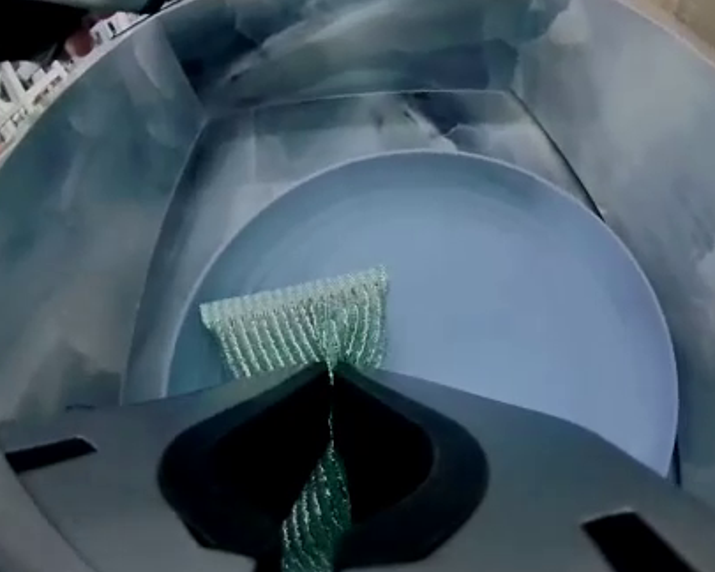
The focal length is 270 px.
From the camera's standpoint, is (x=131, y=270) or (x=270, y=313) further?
(x=131, y=270)

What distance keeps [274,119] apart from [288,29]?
84 mm

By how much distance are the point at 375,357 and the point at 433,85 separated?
0.258 meters

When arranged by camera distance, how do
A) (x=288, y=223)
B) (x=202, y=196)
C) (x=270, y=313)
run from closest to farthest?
(x=270, y=313), (x=288, y=223), (x=202, y=196)

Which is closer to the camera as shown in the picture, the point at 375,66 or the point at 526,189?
the point at 526,189

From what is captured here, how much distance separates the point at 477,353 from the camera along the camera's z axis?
0.133 m

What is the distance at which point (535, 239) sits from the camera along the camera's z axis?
146mm

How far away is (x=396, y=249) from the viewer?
15.0 cm

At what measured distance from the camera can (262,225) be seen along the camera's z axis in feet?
0.448

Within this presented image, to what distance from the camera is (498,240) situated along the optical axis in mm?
148

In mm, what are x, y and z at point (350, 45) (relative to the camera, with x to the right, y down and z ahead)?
(-4, -208, 174)

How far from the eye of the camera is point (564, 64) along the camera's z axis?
135 mm

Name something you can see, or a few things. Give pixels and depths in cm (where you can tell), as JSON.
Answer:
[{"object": "green mesh scrubber", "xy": [304, 322]}, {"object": "pale blue plate", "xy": [521, 308], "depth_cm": 13.7}]

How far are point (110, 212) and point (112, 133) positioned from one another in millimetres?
53

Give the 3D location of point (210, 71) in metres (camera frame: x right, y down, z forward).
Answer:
(-0.138, -0.195, 0.177)

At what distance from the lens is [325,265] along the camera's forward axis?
146 millimetres

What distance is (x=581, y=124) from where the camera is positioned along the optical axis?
0.475ft

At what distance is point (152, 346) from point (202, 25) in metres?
0.255
